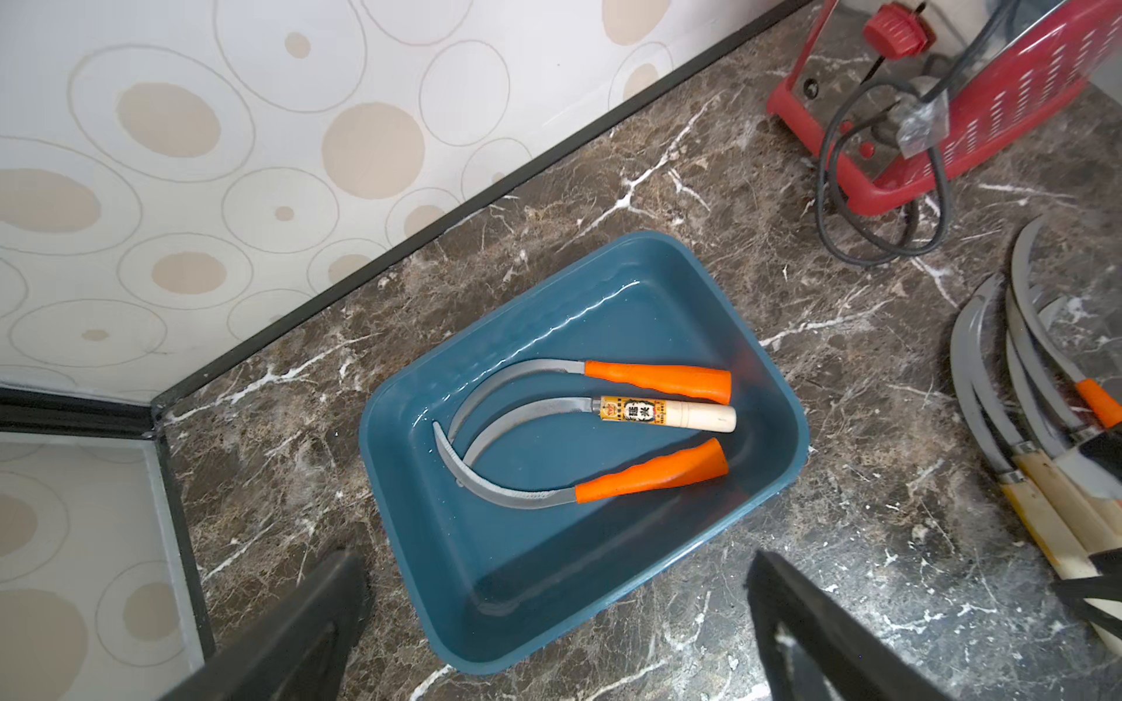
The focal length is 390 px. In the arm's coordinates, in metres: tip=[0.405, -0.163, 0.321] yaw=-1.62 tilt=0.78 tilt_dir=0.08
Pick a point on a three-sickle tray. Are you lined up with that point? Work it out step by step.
Three-sickle tray: at (606, 291)
Where the gripper would land, going straight down: (597, 503)
Error right in the image ≈ 0.018 m
Error up in the image ≈ 0.204 m
Image right, in the arm's axes = (cos(yaw), sin(yaw)) = (cos(-1.62), sin(-1.62)) = (-0.049, -0.999)
Image up, in the arm's axes = (-sin(yaw), cos(yaw)) = (0.999, -0.049)
Move = error right · image right + error up · image up = 0.018 · (-0.049, -0.999) + 0.204 · (0.999, -0.049) = (0.203, -0.028) m
New position = tip + move = (0.405, -0.163) + (0.203, -0.028) = (0.608, -0.191) m
Length of the move = √(0.203² + (-0.028)²) = 0.205 m
Lined up (within 0.02 m)? 0.205 ≥ 0.02, so no
